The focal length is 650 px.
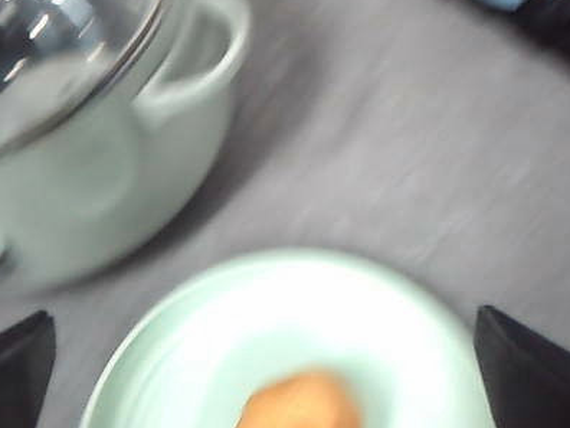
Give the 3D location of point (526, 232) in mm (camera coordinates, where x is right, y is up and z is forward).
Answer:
(132, -10, 364)

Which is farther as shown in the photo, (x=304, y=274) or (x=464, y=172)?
(x=464, y=172)

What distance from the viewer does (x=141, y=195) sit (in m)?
0.33

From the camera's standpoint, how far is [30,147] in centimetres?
26.8

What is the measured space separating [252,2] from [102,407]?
297 millimetres

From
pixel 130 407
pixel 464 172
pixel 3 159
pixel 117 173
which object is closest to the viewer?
pixel 3 159

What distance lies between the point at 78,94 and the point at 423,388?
0.21 m

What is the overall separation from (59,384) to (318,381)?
0.15 metres

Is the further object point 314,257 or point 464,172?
point 464,172

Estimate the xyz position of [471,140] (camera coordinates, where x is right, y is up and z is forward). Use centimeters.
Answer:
(11.2, 4.4, 39.4)

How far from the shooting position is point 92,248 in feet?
1.11

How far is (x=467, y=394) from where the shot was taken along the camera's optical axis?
316mm

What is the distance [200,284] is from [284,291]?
0.147 ft

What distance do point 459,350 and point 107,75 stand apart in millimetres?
206

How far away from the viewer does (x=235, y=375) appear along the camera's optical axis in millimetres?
342

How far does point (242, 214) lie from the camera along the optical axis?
39.1 cm

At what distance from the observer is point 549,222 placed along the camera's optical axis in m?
0.36

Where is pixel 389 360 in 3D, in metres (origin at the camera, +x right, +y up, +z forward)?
(0.052, -0.074, 0.336)

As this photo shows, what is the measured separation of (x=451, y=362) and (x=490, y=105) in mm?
167

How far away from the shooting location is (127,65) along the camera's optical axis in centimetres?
27.8

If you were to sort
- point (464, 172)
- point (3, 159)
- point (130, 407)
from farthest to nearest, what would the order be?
1. point (464, 172)
2. point (130, 407)
3. point (3, 159)

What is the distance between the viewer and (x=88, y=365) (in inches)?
14.14

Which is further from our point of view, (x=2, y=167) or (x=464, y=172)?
(x=464, y=172)
